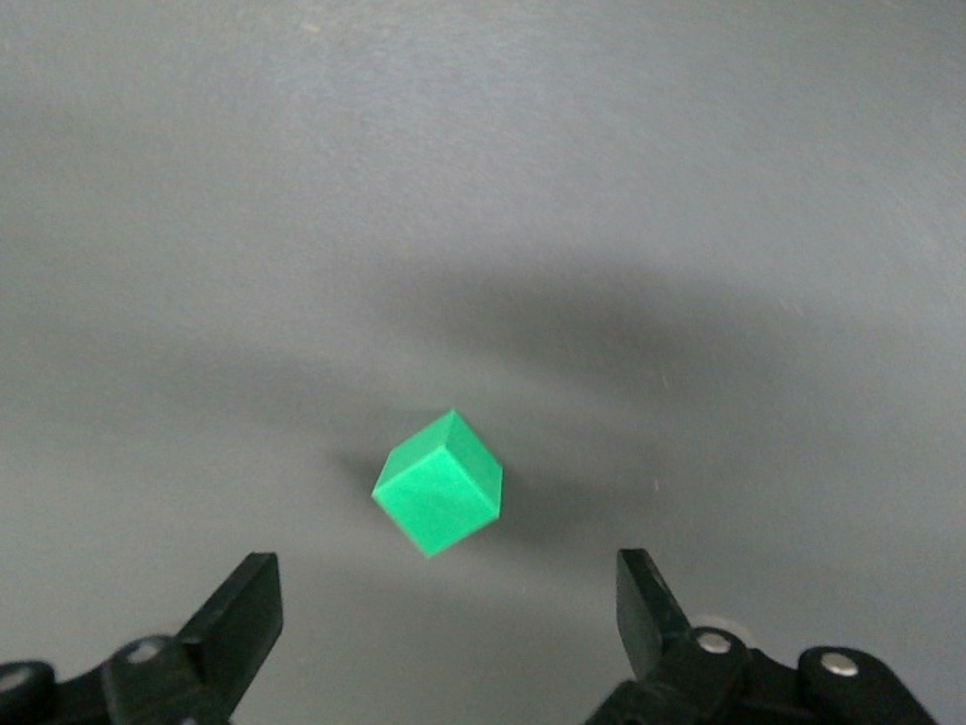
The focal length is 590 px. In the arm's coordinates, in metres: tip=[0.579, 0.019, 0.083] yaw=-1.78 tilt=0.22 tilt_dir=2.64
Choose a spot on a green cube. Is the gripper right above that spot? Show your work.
Green cube: pixel (436, 484)
Where the gripper would land: (468, 496)
Offset right in the image ≈ -0.011 m
Offset up in the image ≈ 0.005 m
Image right, in the arm's axes = (cos(yaw), sin(yaw)) = (cos(-1.78), sin(-1.78)) = (-0.208, -0.978)
Image up, in the arm's axes = (-sin(yaw), cos(yaw)) = (0.978, -0.208)
Move = offset right · image right + offset up · image up = -0.011 · (-0.208, -0.978) + 0.005 · (0.978, -0.208) = (0.007, 0.010) m
New position = tip + move = (0.579, 0.019) + (0.007, 0.010) = (0.586, 0.029) m
Distance to move = √(0.007² + 0.010²) = 0.012 m
Lined up (within 0.02 m)? 0.012 < 0.02, so yes
